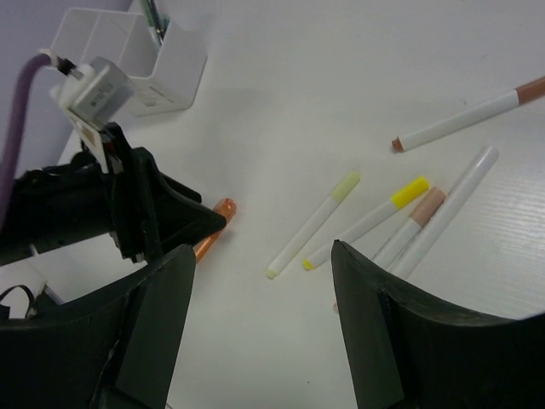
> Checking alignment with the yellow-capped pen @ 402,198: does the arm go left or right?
Right
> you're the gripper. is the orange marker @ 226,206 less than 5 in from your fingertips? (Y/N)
N
